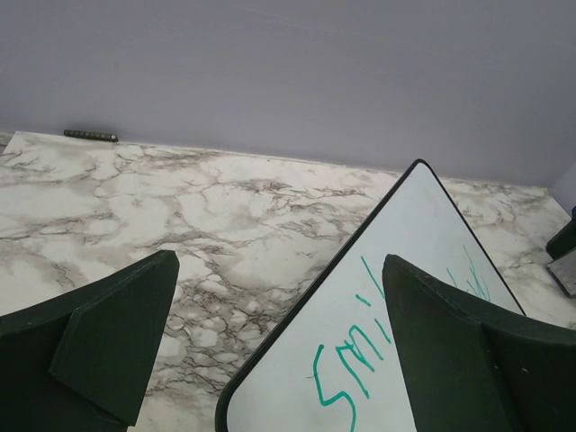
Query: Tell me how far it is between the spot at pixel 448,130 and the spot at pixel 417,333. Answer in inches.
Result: 26.8 inches
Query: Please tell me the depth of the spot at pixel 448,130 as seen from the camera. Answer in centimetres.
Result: 69.2 centimetres
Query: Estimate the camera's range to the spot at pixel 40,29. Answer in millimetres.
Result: 456 millimetres
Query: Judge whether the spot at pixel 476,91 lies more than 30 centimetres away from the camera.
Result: Yep
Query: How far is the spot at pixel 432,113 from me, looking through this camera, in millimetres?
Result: 655 millimetres
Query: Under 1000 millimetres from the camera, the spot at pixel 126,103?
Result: Yep
